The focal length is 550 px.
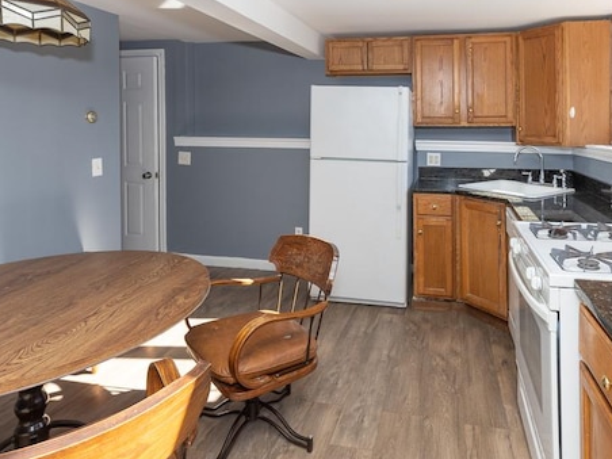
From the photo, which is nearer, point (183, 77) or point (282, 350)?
point (282, 350)

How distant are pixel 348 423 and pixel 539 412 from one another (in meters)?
0.89

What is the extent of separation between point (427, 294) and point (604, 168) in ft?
4.91

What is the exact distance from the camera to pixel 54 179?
3.48 meters

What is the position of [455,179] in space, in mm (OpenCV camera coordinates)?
(1283, -428, 4681)

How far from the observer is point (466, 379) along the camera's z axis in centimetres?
292

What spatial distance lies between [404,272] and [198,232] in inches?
91.4

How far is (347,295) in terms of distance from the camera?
4303 millimetres

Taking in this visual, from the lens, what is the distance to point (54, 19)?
2.01 meters

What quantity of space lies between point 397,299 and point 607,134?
6.02 ft

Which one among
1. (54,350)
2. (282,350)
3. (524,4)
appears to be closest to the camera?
(54,350)

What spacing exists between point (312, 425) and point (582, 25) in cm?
308

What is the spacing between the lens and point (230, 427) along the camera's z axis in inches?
96.4

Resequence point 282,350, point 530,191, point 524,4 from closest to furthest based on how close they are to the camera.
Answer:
point 282,350
point 524,4
point 530,191

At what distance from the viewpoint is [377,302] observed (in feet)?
13.9

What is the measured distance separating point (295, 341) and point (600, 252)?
1.20 metres

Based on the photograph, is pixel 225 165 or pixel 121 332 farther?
pixel 225 165

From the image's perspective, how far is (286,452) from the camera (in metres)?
2.27

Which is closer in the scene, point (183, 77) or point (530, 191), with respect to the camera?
point (530, 191)

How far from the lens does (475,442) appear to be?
7.57 feet

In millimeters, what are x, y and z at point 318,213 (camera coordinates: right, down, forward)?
(103, -126, 4314)

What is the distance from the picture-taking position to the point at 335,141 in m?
4.23

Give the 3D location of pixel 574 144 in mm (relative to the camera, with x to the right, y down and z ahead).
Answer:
(1798, -570, 3632)
